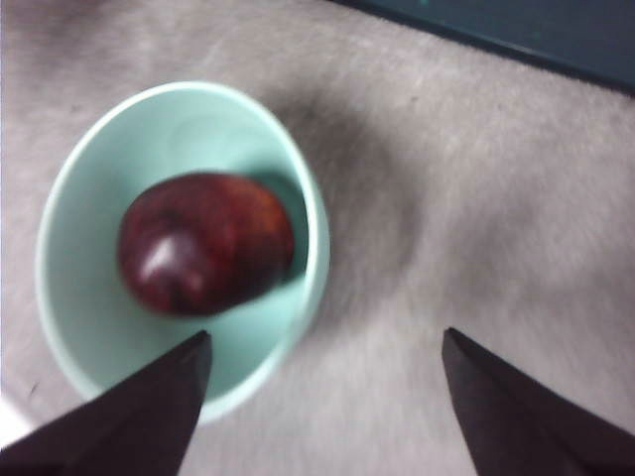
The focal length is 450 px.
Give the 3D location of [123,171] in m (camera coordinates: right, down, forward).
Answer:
(-0.083, -0.027, 0.184)

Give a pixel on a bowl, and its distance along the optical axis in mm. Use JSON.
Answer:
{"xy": [127, 335], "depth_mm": 182}

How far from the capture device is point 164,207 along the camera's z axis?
0.156 meters

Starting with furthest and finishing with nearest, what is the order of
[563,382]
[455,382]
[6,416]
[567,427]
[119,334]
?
[6,416] > [119,334] > [563,382] > [455,382] > [567,427]

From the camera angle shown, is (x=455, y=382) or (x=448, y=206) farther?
(x=448, y=206)

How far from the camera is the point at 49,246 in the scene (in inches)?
6.68

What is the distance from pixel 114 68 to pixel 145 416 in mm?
229

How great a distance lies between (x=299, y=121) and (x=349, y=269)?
74 mm

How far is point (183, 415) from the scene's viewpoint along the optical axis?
10.3cm

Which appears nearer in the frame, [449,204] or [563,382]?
[563,382]

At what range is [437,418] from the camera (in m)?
0.174

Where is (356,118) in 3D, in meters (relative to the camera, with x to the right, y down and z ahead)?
(0.014, -0.053, 0.200)

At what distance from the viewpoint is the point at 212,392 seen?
15.3 cm

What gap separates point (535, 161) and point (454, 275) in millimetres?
53

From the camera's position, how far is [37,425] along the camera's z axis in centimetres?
24.3

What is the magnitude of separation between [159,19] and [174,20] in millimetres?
11

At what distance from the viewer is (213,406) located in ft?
0.471

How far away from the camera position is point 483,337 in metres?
0.171
